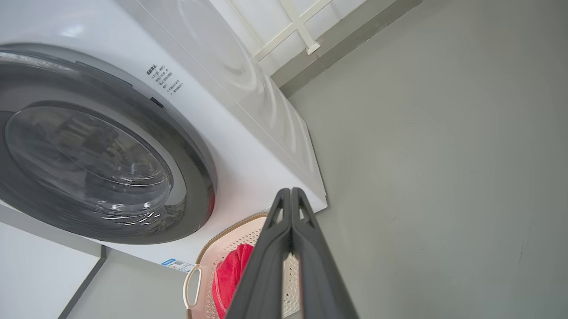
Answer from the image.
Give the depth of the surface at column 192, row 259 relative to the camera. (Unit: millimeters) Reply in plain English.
The estimated depth of the surface at column 192, row 259 from the camera is 704 millimeters.
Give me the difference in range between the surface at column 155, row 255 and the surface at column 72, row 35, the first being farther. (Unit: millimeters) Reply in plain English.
Seen from the camera, the surface at column 155, row 255 lies further off than the surface at column 72, row 35 by about 392 millimeters.
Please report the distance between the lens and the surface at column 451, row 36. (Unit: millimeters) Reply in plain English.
The surface at column 451, row 36 appears at a camera distance of 672 millimeters.
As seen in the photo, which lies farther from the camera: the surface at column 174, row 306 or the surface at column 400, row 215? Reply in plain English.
Comparing the surface at column 174, row 306 with the surface at column 400, row 215, the object at greater depth is the surface at column 174, row 306.
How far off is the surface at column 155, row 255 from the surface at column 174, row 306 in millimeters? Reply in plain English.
Straight-line distance, the surface at column 174, row 306 to the surface at column 155, row 255: 215 millimeters.
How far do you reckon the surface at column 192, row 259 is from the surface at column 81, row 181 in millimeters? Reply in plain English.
The Euclidean distance from the surface at column 192, row 259 to the surface at column 81, row 181 measures 386 millimeters.
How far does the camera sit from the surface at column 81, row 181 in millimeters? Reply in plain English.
Measured from the camera, the surface at column 81, row 181 is 501 millimeters away.
